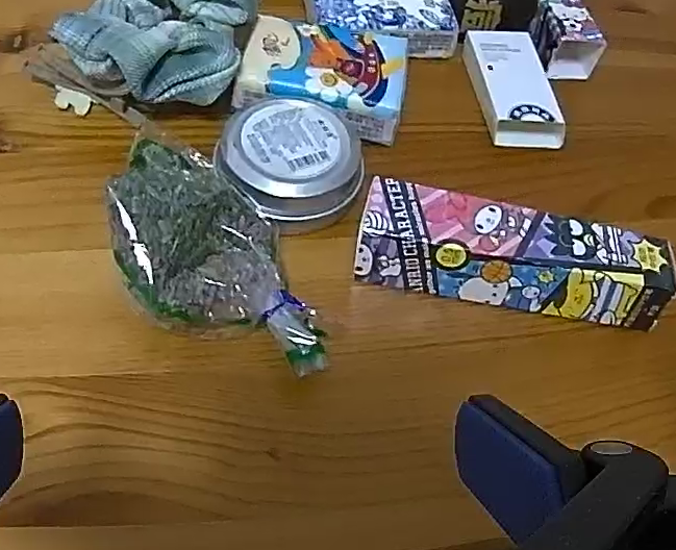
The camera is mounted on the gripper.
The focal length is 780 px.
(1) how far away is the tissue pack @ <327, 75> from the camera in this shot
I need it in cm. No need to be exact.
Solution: roughly 29 centimetres
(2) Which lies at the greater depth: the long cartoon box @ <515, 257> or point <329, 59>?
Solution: point <329, 59>
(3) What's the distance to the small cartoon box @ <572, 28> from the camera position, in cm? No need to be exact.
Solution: roughly 33 centimetres
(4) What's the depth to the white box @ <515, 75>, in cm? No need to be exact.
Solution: roughly 32 centimetres
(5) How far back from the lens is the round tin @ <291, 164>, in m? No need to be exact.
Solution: roughly 0.26 metres
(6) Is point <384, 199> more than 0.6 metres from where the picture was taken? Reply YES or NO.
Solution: NO
